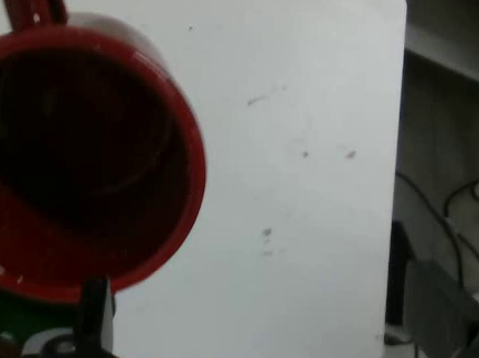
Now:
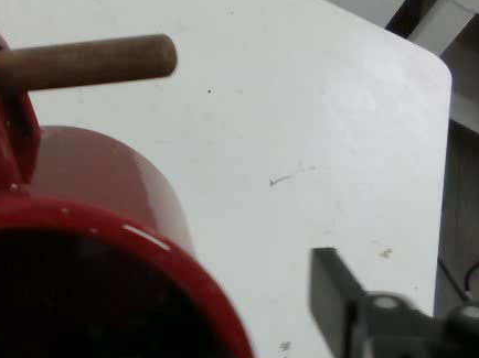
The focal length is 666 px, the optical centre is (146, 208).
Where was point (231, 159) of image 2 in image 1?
[212, 85]
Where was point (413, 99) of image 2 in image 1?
[371, 26]
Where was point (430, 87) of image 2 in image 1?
[387, 15]
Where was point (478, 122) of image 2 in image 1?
[446, 57]
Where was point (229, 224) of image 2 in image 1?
[213, 138]
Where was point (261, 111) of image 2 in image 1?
[236, 43]
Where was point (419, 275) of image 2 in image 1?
[380, 172]
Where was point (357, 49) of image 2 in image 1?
out of view
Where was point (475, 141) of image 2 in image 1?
[448, 78]
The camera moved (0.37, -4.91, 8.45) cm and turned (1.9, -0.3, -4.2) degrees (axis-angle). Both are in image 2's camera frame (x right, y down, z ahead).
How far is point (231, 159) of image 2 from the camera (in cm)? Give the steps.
In image 1: (212, 85)
Lens distortion: small
Corrected for the turn = (212, 85) rotated by (-1.9, 0.3, 4.2) degrees = (223, 113)
Parallax in y = 113 - 159 = -46 px
Pixels from centre = 113 - 208 = -95 px
Depth = (focal length × move down - pixels from centre × move ahead) / parallax = (666 × (-4.91) - (-95) × 8.45) / (-46) = (-3270.06 - (-802.75)) / (-46) = -2467.31 / (-46) = 53.6 cm
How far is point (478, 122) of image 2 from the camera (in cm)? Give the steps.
In image 1: (446, 57)
Lens distortion: small
Corrected for the turn = (446, 57) rotated by (-1.9, 0.3, 4.2) degrees = (458, 102)
Parallax in x = 458 - 478 = -20 px
Pixels from centre = 458 - 146 = 312 px
Depth = (focal length × move right - pixels from centre × move ahead) / parallax = (666 × 0.37 - 312 × 8.45) / (-20) = (246.42 - 2636.4) / (-20) = -2389.98 / (-20) = 119.5 cm
